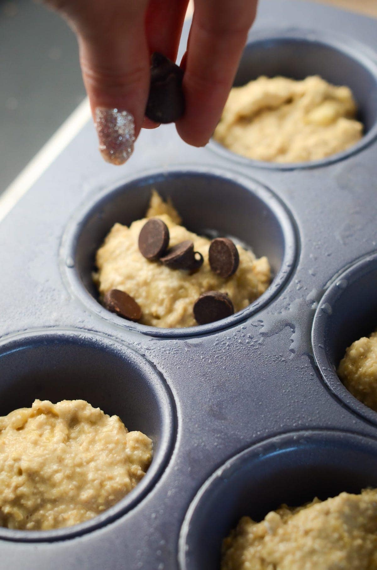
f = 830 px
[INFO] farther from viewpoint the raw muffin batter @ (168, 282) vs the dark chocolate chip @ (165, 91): The raw muffin batter
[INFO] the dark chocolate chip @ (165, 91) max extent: 1.6 cm
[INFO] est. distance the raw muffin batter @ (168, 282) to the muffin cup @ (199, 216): 4.4 cm
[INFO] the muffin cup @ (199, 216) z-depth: 27.1 cm
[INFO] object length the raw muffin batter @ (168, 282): 5.0 cm
